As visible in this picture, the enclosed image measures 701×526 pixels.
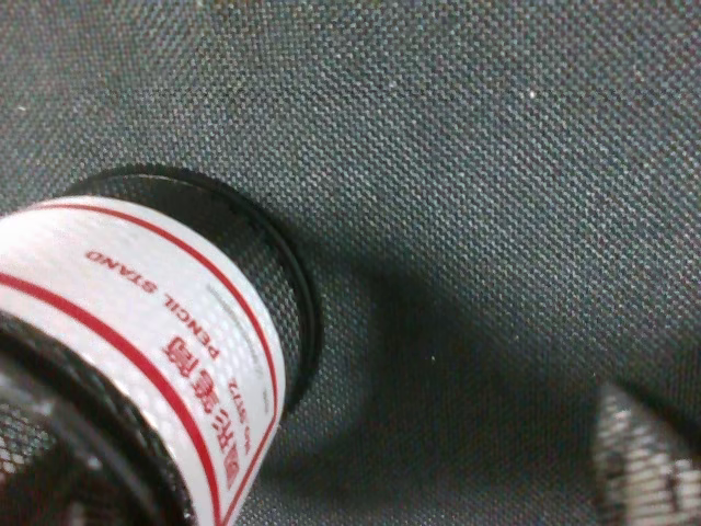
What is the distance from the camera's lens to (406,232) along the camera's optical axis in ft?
0.546

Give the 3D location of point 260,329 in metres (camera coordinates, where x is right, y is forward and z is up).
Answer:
(-0.019, 0.137, -0.013)

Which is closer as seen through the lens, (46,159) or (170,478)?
(170,478)

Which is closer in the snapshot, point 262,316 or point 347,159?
point 262,316

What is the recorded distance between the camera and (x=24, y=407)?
0.296 feet

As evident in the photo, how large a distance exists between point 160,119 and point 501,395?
0.112 m

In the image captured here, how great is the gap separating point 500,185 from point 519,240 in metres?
0.014

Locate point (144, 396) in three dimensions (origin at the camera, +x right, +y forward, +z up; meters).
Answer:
(-0.031, 0.098, -0.019)

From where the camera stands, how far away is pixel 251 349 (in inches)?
5.10

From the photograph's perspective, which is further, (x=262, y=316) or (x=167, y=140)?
(x=167, y=140)

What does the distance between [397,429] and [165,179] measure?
90 mm

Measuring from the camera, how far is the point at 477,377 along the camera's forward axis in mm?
175

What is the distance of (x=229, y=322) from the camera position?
0.414ft

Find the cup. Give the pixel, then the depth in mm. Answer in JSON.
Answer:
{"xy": [142, 328], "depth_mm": 107}

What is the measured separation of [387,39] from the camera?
0.504 ft

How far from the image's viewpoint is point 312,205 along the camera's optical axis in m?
0.167

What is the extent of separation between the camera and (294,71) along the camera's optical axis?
6.23 inches

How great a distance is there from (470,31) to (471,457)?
110 mm
